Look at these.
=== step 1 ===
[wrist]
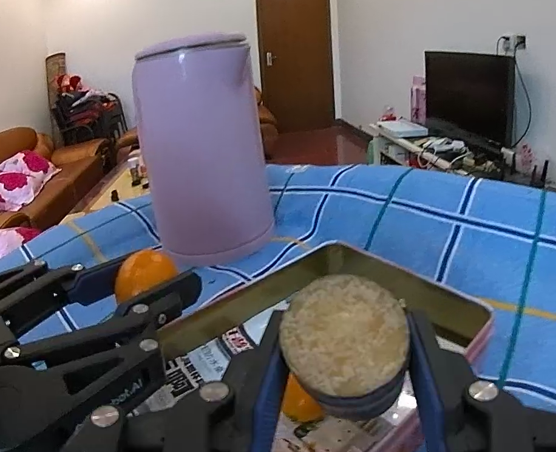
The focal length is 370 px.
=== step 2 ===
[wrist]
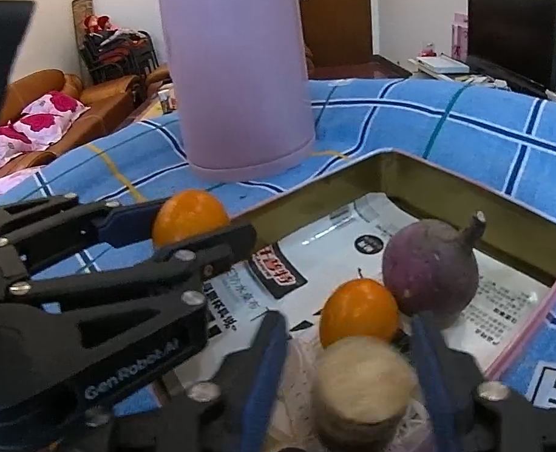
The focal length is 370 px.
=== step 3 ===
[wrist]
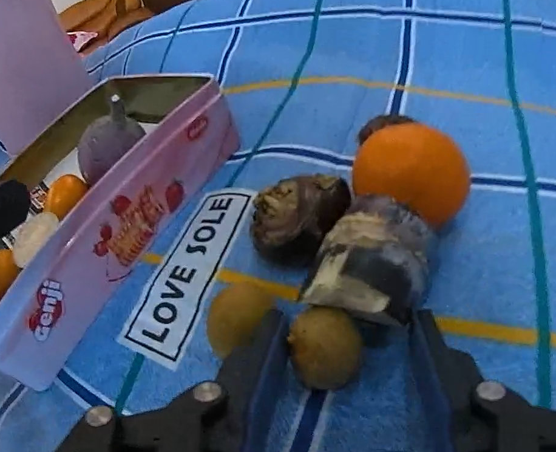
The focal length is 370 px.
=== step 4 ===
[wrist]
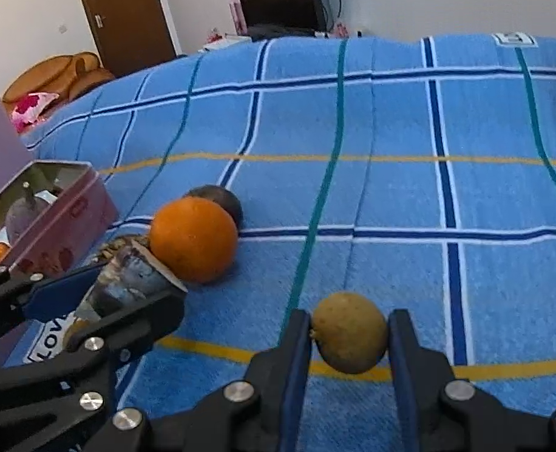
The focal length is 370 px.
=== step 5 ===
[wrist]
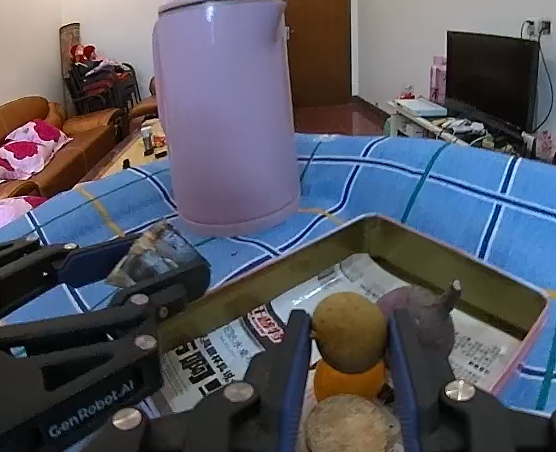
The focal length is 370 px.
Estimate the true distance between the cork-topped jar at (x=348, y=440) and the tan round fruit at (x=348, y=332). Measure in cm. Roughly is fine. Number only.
6

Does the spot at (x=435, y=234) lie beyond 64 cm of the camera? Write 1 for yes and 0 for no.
0

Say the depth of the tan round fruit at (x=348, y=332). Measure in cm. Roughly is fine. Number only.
11

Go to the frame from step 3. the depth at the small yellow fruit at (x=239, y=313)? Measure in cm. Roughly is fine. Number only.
13

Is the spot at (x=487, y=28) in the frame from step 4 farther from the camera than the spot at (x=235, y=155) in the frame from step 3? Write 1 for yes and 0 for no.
1

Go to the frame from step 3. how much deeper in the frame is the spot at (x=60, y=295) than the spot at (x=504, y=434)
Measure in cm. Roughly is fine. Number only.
10

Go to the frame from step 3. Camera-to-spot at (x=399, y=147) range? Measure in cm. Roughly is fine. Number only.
13

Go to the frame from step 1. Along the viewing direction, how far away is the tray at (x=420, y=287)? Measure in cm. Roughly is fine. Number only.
24

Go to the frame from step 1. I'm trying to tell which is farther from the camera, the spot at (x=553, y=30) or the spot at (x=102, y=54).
spot at (x=102, y=54)

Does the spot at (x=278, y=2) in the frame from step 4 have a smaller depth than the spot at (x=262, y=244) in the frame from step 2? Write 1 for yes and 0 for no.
0

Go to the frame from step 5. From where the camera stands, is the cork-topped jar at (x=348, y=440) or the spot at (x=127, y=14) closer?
cork-topped jar at (x=348, y=440)

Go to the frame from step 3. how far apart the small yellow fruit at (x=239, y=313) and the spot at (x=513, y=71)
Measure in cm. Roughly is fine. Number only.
24

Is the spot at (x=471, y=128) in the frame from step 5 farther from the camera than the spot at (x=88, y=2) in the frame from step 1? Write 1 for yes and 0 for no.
0

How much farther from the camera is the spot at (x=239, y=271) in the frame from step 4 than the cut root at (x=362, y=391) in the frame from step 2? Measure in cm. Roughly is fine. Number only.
8

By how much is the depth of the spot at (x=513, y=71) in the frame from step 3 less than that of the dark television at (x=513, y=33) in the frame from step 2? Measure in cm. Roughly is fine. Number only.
117

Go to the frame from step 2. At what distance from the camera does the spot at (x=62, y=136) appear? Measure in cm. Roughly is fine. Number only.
224

